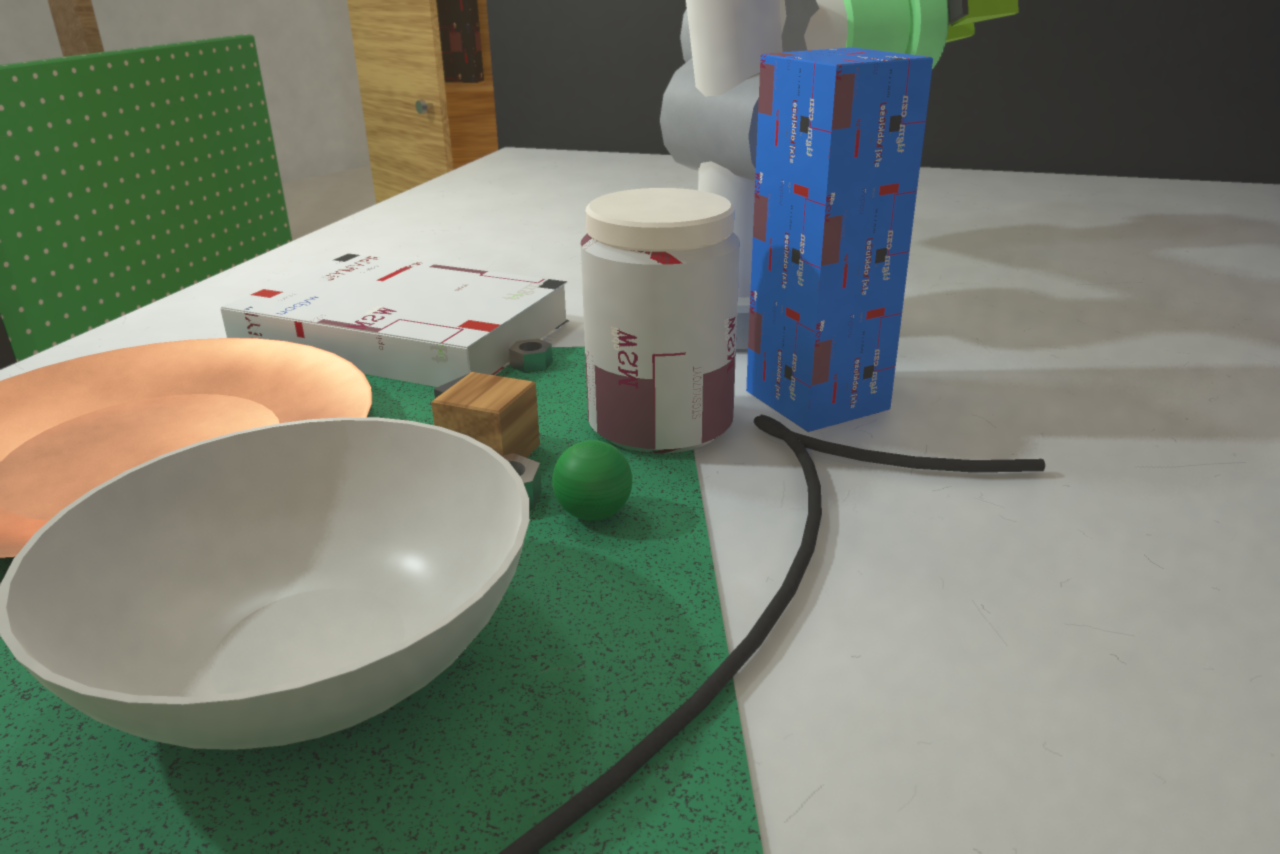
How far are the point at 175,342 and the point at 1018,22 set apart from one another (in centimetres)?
99.1

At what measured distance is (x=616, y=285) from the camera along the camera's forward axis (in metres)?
0.48

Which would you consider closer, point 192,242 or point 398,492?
point 398,492

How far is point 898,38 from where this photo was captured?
2.444 feet

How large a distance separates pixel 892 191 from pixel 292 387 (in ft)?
1.25

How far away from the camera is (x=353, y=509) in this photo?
1.426ft

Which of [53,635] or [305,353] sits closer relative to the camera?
[53,635]

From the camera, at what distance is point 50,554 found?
1.158 feet

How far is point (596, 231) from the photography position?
0.49 m

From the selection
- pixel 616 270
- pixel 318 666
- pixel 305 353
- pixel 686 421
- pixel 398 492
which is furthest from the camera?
pixel 305 353

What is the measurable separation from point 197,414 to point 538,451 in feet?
0.72

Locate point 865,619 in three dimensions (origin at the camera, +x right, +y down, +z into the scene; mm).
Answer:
(97, 83, 400)

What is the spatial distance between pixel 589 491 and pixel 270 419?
236 millimetres

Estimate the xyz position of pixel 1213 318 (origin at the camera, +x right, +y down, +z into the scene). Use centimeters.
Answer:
(43.8, -8.3, 71.2)

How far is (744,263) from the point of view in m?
0.65

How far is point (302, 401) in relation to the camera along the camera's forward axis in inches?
22.61

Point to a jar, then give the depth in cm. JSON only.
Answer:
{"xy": [660, 317], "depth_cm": 48.5}

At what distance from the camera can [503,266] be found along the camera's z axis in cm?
85.3
